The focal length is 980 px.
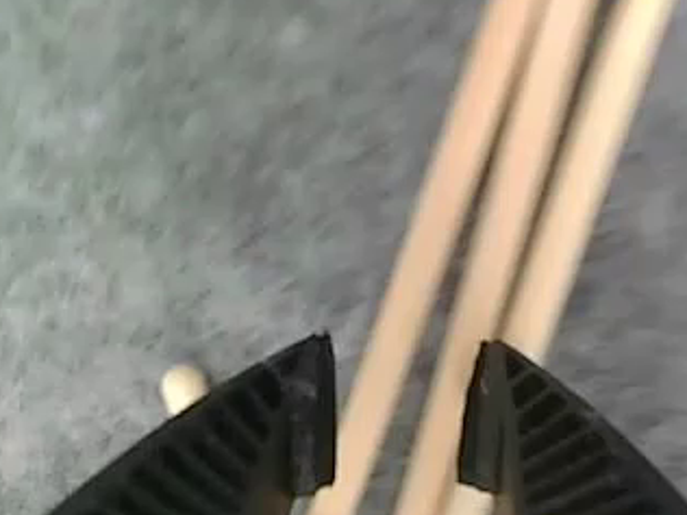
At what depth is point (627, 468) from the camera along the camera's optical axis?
0.104 m

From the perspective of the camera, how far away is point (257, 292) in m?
0.134

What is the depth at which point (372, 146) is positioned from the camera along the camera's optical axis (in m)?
0.126

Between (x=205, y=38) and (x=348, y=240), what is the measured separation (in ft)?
0.106

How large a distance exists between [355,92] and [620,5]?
0.035 meters

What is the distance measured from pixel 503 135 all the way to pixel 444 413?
38 millimetres

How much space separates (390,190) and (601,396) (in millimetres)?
39

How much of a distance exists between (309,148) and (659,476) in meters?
0.059

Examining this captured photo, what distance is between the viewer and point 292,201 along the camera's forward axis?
0.130 meters

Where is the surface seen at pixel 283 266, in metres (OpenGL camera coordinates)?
(-0.008, -0.001, -0.133)

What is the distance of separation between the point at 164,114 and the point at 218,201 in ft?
0.044

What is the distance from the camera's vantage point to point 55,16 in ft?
0.426

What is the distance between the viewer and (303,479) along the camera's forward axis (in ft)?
0.398

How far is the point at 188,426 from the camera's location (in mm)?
112

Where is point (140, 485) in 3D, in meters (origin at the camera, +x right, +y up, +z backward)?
(-0.021, -0.023, -0.103)

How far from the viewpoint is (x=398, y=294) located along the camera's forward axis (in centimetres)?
12.9

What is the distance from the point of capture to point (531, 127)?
12.0cm

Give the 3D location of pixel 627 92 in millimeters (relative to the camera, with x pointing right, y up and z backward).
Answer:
(34, 20, -116)
